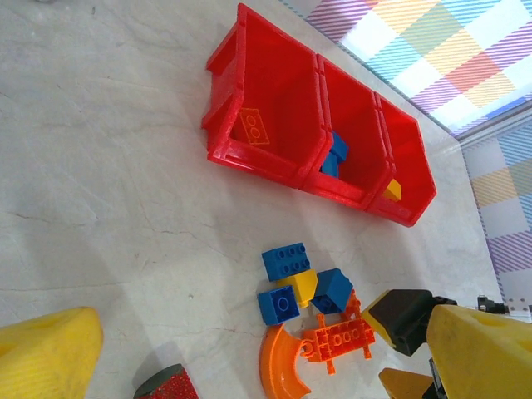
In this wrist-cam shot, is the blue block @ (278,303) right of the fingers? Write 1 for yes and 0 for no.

1

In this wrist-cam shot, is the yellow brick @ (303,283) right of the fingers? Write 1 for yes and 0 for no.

1

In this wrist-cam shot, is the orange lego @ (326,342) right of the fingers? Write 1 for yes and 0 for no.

1

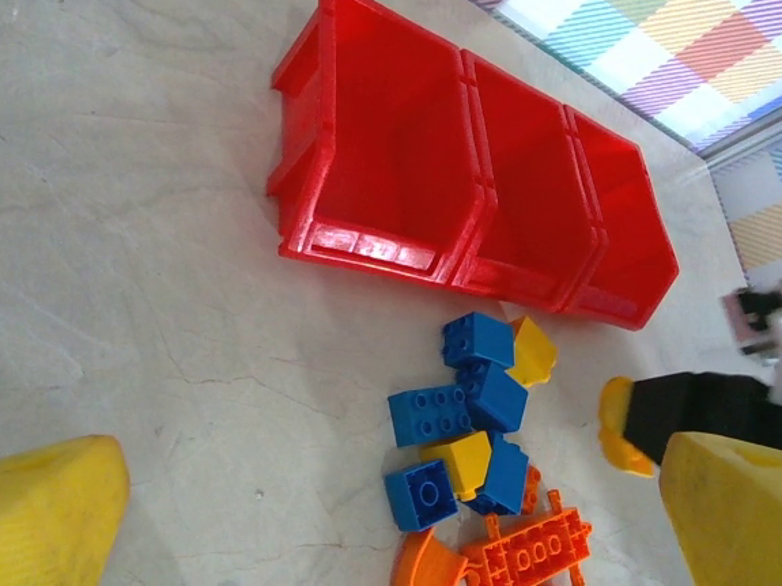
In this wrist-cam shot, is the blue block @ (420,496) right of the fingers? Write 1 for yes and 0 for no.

1

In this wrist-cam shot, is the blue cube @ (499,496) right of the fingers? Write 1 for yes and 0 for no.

1

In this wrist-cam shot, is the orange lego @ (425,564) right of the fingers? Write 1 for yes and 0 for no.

1

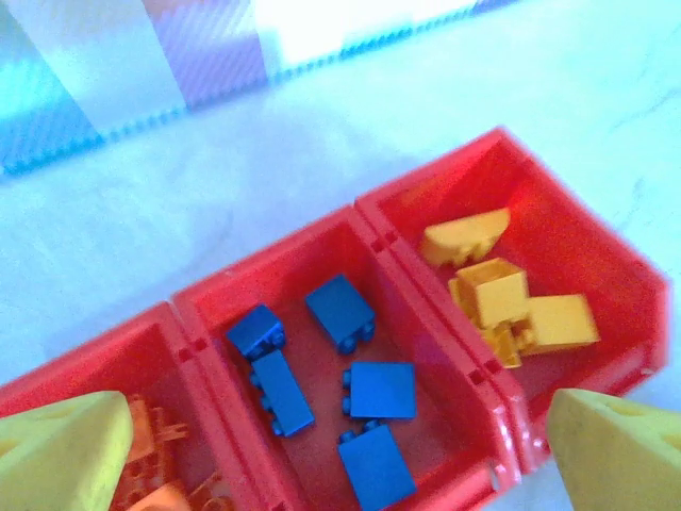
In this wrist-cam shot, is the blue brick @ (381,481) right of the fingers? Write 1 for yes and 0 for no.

1

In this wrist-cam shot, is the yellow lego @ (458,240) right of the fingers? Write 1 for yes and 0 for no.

1

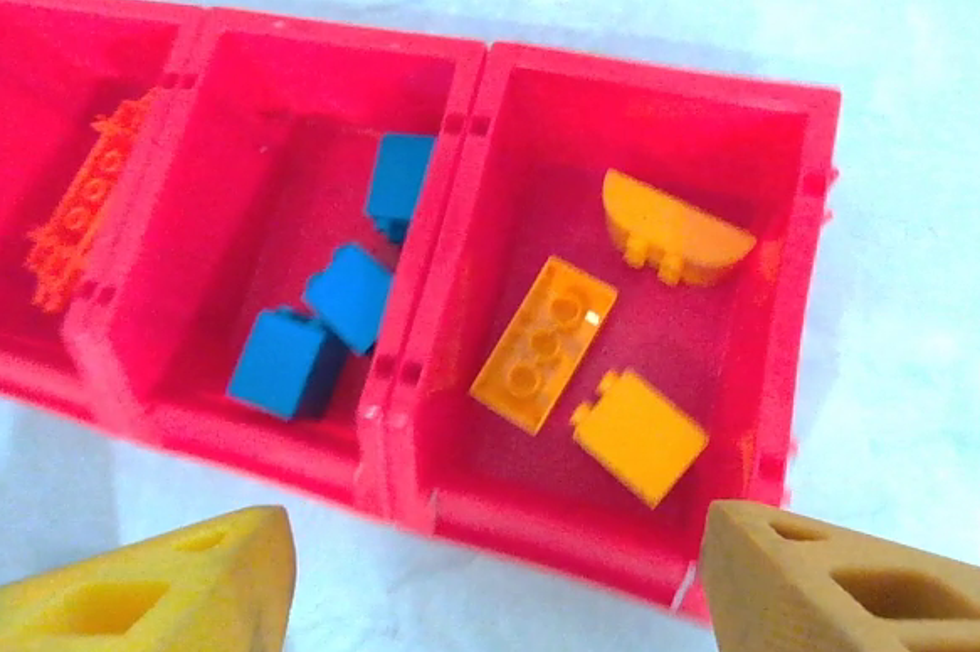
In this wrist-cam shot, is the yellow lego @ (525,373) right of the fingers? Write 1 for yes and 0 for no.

1

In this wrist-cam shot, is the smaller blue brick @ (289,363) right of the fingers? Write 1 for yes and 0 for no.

0

